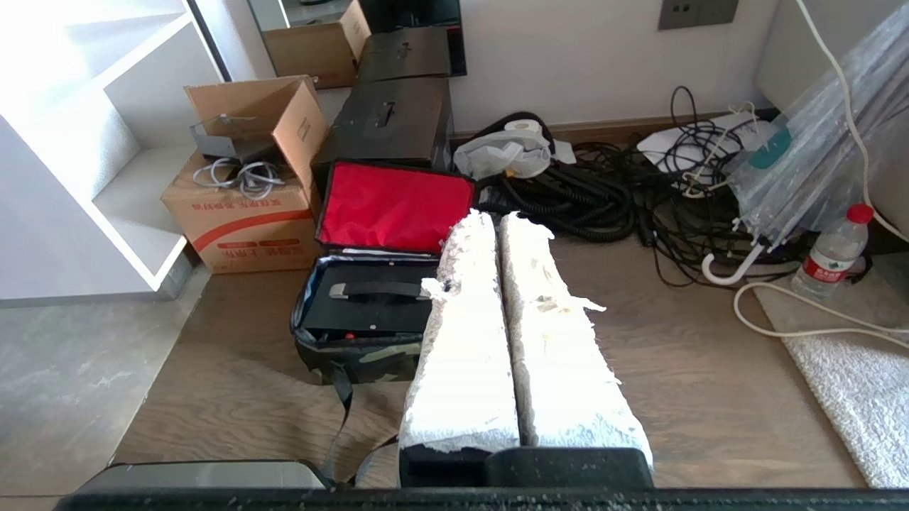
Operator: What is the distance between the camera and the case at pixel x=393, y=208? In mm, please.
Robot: 890 mm
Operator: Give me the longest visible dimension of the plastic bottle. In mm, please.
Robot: 199 mm
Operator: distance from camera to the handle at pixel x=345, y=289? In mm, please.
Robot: 815 mm
